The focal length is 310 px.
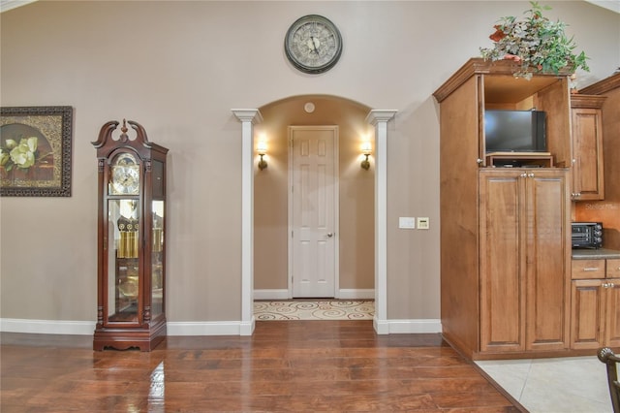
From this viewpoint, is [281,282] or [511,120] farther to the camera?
[281,282]

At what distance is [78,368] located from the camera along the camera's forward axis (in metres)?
2.63

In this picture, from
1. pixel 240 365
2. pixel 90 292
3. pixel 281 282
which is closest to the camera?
pixel 240 365

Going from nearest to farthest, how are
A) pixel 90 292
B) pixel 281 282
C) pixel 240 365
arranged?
pixel 240 365 < pixel 90 292 < pixel 281 282

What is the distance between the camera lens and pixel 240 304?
334 cm

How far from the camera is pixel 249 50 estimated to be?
10.9 feet

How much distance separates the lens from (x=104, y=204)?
9.71ft

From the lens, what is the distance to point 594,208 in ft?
11.0

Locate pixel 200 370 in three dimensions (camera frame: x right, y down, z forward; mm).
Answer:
(-906, 1352, 2576)

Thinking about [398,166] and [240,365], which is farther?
[398,166]

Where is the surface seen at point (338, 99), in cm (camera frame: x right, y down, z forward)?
(31, -117, 343)

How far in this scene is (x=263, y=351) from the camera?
9.64 ft

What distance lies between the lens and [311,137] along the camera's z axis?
4.81 metres

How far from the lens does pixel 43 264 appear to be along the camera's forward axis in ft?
11.0

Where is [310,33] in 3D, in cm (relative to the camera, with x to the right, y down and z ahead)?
(1, -184, 333)

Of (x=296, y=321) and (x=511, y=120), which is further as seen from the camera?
(x=296, y=321)

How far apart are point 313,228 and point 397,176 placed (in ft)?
5.88

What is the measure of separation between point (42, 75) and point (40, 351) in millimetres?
2828

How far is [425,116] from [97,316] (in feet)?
13.1

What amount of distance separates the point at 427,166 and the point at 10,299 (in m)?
4.74

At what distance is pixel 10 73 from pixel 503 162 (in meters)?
5.15

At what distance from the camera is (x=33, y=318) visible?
132 inches

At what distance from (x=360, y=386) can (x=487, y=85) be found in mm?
2863
